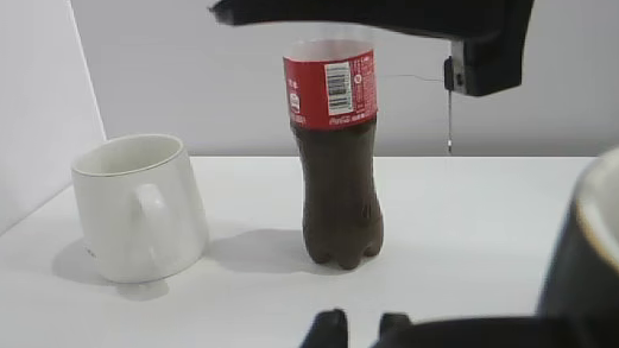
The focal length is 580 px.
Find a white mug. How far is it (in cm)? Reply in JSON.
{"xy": [138, 196], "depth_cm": 40.2}
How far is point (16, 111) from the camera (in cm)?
54.7
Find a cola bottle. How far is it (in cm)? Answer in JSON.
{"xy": [328, 74], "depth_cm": 37.1}
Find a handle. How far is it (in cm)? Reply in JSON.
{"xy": [159, 216], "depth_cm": 41.0}
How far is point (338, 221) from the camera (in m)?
0.418
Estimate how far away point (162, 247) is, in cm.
42.4
